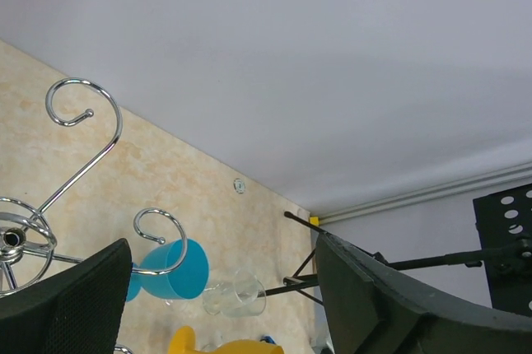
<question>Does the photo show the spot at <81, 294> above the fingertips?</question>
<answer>No.</answer>
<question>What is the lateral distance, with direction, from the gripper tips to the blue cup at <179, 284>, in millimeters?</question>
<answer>Left 70 mm.</answer>
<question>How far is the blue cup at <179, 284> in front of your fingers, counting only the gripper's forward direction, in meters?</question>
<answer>0.156 m.</answer>
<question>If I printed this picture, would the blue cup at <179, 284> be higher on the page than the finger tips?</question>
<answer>No.</answer>
